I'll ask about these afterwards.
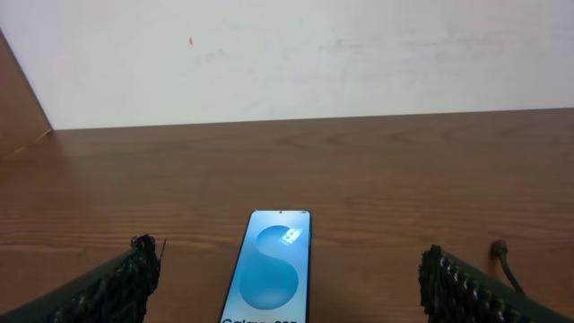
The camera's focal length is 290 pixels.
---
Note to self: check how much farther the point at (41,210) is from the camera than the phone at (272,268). 11.2cm
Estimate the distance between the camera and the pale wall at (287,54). 54.9cm
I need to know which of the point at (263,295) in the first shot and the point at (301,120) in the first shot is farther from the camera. the point at (301,120) in the first shot
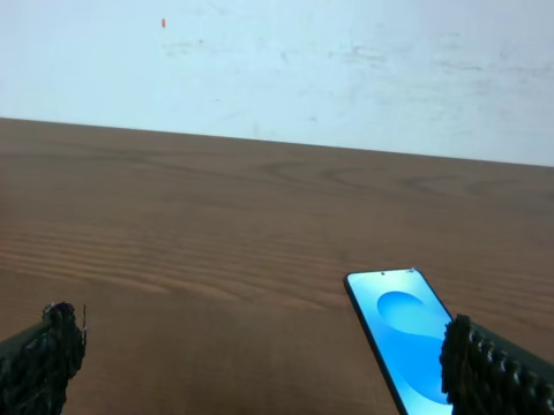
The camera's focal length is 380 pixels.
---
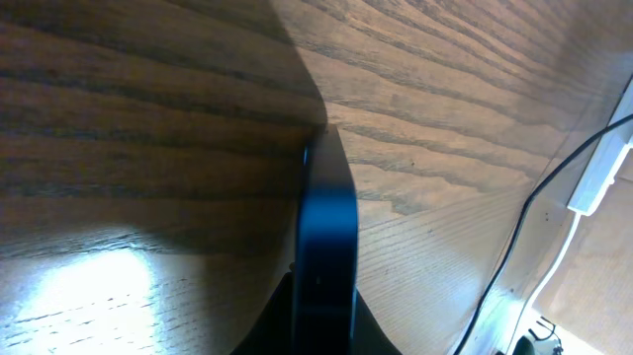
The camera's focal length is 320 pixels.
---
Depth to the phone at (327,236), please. 5.8cm
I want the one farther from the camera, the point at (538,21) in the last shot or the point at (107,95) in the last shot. the point at (538,21) in the last shot
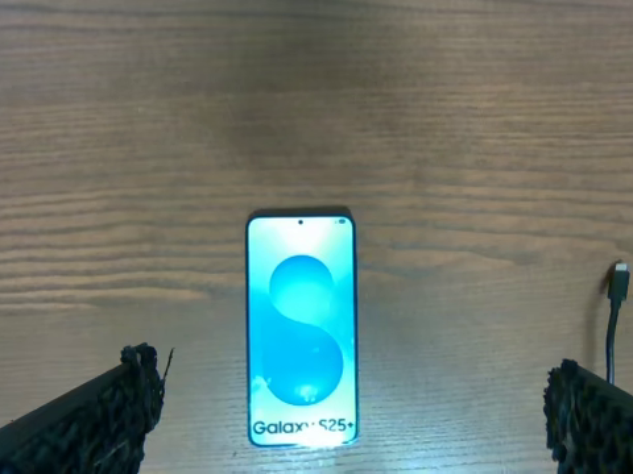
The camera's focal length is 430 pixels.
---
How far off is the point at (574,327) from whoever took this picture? 29.7cm
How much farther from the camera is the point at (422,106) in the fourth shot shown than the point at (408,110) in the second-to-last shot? 17.5cm
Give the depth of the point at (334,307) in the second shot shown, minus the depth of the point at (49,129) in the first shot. -31.0cm
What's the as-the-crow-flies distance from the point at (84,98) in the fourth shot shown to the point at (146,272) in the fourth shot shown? 12.9cm
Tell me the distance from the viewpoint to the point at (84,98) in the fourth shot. 31.2cm
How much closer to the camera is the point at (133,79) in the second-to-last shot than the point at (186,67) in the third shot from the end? 48.8cm
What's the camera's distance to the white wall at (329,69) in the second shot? 55.0cm
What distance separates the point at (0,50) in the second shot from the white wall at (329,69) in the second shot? 50.1cm
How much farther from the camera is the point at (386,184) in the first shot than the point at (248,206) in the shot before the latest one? 30.5cm
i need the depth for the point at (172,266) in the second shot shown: 34.7cm
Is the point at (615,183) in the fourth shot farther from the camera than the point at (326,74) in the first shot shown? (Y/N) N
